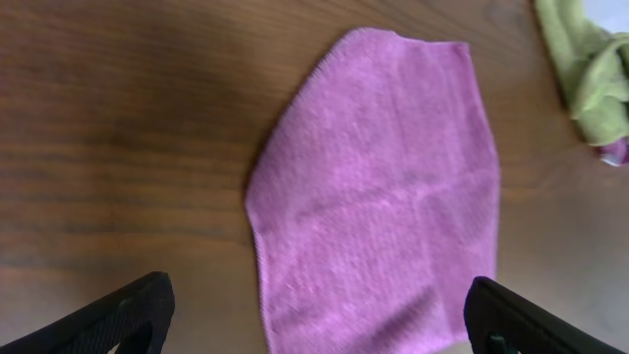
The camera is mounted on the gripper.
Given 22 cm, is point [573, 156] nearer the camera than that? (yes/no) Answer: no
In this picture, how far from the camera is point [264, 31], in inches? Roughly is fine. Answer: 10
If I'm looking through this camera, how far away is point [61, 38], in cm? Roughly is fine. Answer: 17
